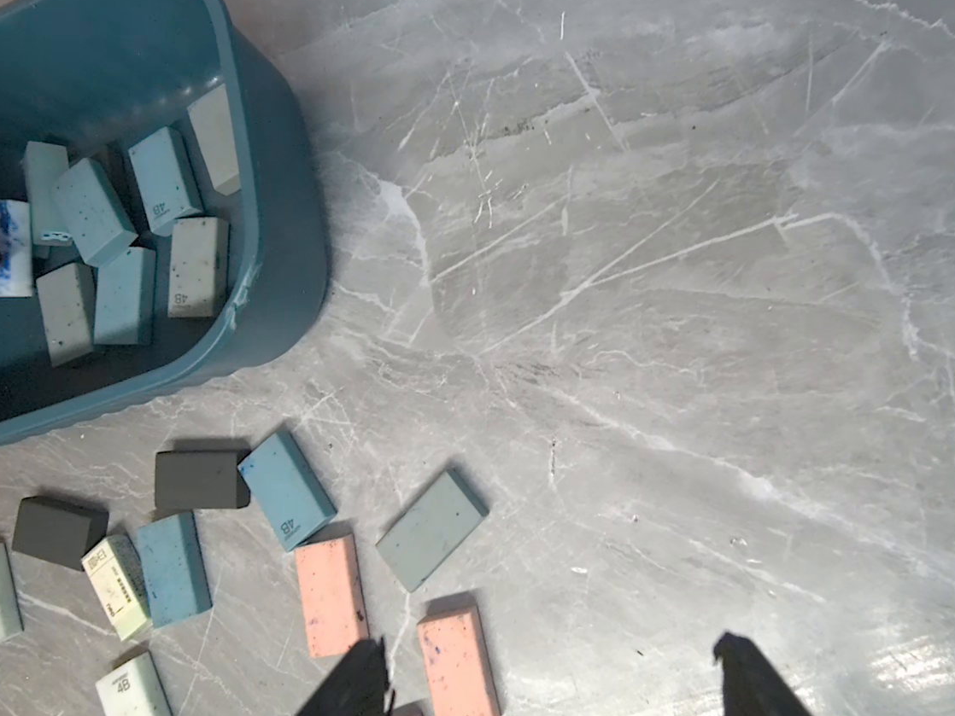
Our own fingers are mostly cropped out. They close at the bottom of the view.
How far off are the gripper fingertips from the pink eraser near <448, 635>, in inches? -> roughly 6.3 in
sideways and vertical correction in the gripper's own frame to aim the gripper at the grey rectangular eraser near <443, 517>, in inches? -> 1.9 in to the left, then 3.2 in down
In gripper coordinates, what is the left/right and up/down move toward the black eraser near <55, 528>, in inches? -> 9.6 in to the left, then 4.4 in down
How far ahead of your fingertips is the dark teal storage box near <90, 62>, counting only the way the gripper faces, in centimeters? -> roughly 23.0 cm
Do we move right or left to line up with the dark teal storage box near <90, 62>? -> left
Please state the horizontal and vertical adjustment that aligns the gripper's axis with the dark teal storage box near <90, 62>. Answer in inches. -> 8.6 in to the left, then 3.1 in up
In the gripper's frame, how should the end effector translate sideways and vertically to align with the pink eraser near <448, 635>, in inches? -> 1.7 in to the left, then 4.6 in down
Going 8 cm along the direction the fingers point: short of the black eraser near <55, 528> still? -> yes
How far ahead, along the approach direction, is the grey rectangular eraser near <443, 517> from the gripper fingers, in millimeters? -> roughly 122 mm
